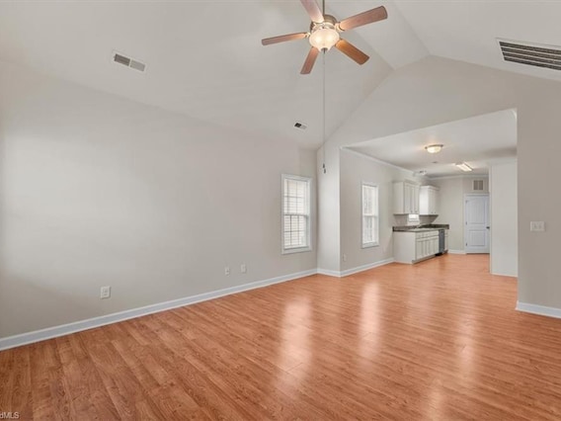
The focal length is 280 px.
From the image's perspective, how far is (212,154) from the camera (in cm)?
462

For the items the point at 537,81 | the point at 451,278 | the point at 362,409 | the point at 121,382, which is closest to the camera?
the point at 362,409

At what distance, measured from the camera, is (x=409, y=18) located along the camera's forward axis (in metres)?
3.46

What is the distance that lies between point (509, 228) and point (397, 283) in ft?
9.18

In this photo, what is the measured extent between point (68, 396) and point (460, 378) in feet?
9.86

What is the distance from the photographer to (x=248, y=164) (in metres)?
5.10

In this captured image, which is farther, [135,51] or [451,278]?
[451,278]

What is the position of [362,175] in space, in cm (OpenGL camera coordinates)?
(203, 86, -668)

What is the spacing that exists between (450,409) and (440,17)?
3840mm

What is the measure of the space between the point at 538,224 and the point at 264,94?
14.1ft

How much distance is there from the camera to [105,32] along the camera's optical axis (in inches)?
117

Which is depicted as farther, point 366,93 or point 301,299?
point 366,93

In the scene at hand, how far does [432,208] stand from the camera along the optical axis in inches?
369

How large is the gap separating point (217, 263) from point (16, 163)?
108 inches

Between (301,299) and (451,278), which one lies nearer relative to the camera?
(301,299)

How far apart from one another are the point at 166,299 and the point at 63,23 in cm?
341

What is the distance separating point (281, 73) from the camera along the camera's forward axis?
4.16 metres

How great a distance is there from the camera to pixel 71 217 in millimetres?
3360

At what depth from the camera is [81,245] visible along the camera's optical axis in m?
3.42

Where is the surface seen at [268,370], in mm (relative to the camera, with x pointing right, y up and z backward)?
(-101, -1364, -2369)

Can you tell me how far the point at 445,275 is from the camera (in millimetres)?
5946

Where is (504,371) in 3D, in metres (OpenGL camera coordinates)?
(1.86, -1.33, -2.21)

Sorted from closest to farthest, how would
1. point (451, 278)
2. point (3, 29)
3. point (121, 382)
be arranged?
1. point (121, 382)
2. point (3, 29)
3. point (451, 278)
